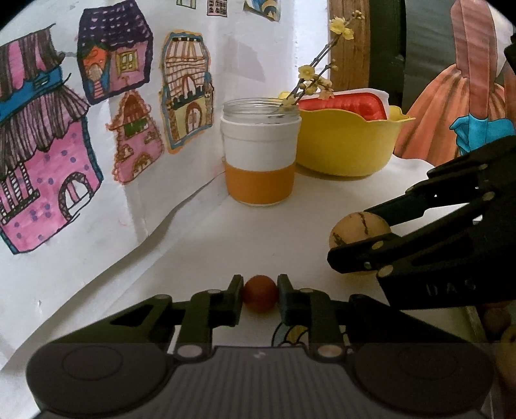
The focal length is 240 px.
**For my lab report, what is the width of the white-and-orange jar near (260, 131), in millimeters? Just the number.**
74

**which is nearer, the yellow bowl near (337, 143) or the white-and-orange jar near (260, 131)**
white-and-orange jar

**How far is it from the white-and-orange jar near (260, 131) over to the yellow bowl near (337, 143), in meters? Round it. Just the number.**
0.11

